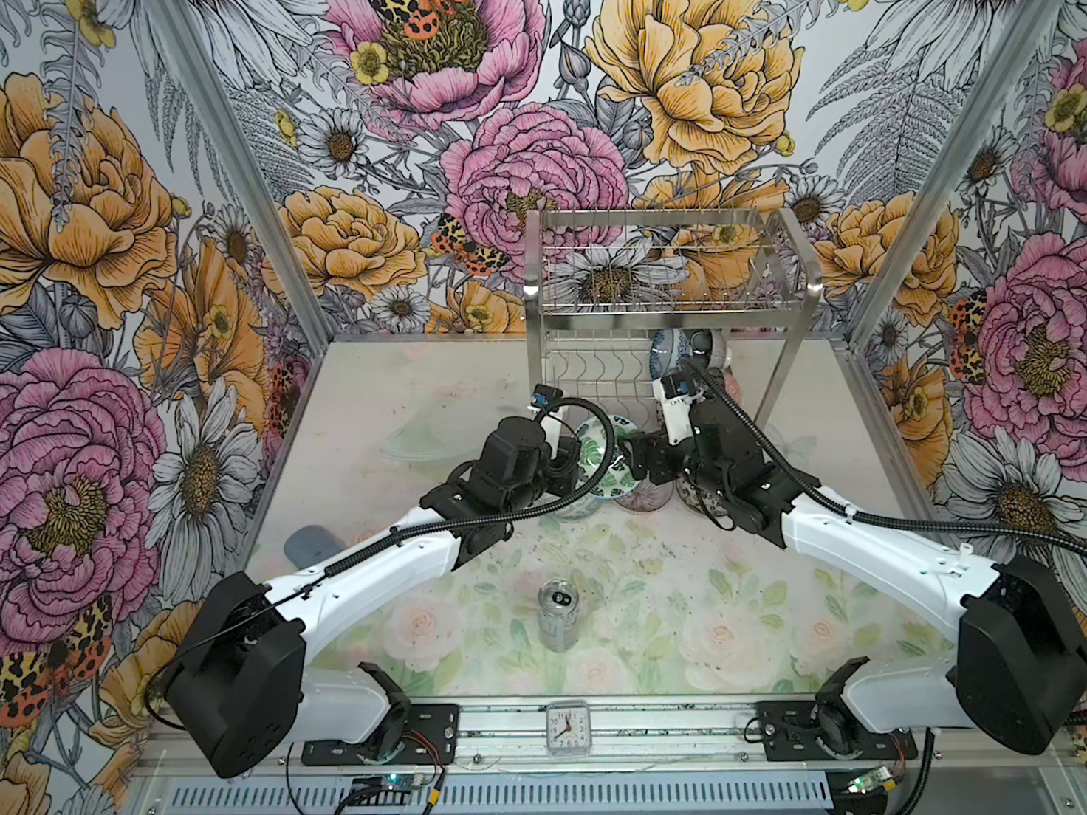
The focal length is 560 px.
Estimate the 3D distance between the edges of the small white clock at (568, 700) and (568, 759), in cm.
6.6
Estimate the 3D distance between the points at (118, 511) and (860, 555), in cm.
85.1
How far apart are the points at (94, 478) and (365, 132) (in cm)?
62.8
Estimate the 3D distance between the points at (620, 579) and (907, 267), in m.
0.820
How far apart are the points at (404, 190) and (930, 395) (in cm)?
103.8
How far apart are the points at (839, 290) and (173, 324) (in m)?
1.207
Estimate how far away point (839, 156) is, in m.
0.966
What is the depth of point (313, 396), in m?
1.116
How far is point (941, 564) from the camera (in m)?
0.480
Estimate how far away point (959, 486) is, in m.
0.973
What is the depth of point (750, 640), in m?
0.840
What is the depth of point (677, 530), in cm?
95.5
